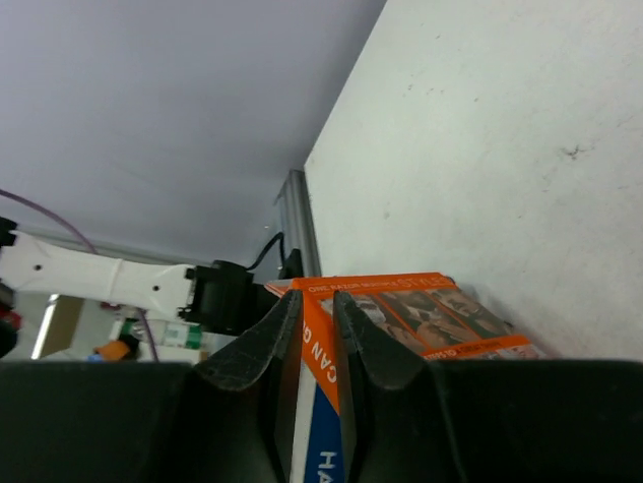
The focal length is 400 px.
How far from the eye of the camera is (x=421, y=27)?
1.364 ft

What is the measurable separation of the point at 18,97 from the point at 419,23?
576 millimetres

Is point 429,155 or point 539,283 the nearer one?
point 539,283

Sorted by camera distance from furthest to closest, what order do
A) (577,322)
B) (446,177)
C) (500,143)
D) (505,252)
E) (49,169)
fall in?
1. (49,169)
2. (446,177)
3. (500,143)
4. (505,252)
5. (577,322)

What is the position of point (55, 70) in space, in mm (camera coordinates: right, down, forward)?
(-381, -245, 564)

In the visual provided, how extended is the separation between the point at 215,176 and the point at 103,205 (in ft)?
0.732

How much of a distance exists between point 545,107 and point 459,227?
0.311 feet

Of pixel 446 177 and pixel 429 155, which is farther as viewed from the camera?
pixel 429 155

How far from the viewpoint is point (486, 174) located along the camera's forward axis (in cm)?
28.1

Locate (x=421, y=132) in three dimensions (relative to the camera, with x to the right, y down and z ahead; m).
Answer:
(0.092, -0.101, 0.371)

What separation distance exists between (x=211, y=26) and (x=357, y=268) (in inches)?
15.62

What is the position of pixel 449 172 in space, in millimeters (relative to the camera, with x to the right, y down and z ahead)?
(102, -55, 320)

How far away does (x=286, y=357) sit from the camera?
0.284ft

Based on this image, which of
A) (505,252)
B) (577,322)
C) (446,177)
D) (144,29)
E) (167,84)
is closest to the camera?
(577,322)

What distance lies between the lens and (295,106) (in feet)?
2.119

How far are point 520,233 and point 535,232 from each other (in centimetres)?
1.1

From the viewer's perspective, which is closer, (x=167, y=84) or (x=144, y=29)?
(x=144, y=29)

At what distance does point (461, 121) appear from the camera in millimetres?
320

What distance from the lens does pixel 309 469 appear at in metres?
0.273

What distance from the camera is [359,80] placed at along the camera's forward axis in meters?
0.539

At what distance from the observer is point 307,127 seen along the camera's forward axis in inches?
26.57

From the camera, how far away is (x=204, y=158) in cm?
69.4

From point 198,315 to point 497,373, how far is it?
46.2 cm
